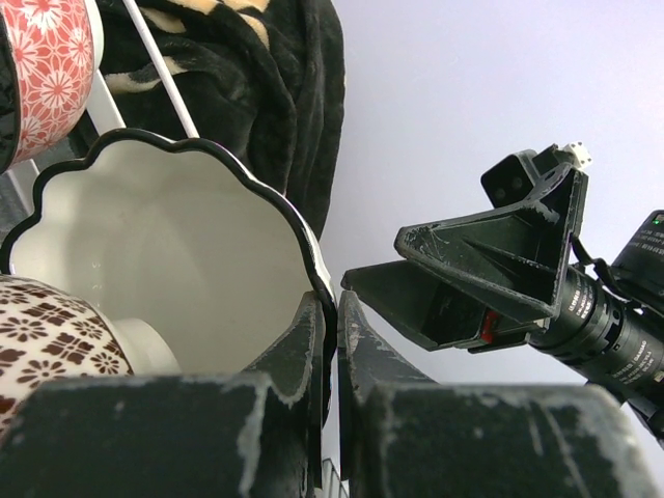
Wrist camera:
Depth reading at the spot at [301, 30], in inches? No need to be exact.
16 in
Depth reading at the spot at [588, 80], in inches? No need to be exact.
22 in
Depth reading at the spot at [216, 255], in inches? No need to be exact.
6 in
